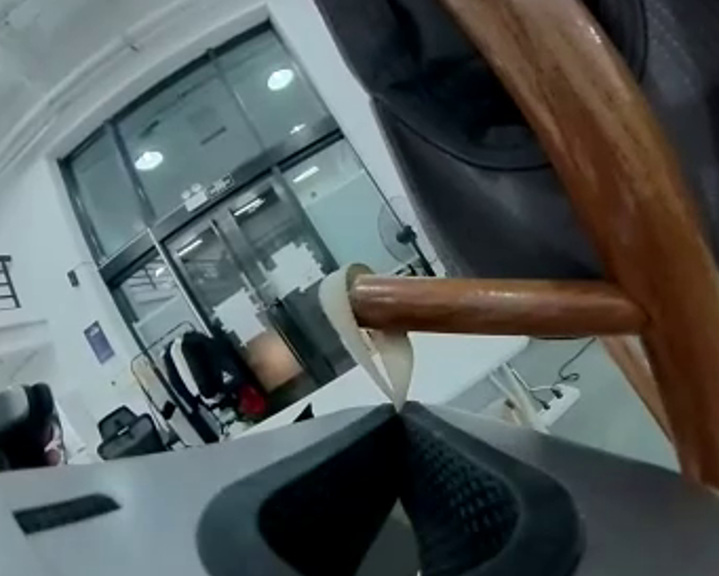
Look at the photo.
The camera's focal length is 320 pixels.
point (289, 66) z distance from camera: 3.59 meters
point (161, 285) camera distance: 3.74 meters
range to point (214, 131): 3.65 meters
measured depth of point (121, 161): 3.67 meters
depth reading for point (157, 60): 3.18 meters
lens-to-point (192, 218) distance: 3.66 meters
